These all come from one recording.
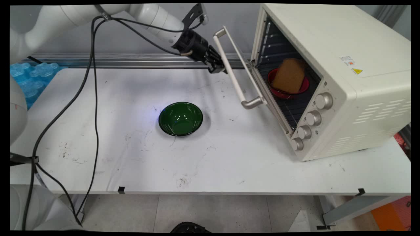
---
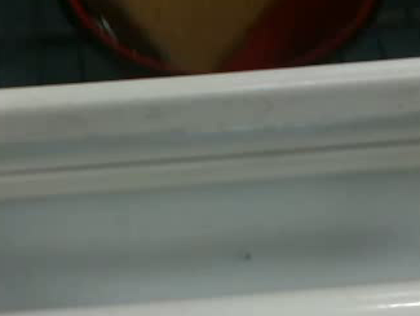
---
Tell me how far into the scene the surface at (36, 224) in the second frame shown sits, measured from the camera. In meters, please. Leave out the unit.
0.422
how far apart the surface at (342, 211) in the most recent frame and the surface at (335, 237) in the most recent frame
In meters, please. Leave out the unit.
0.018
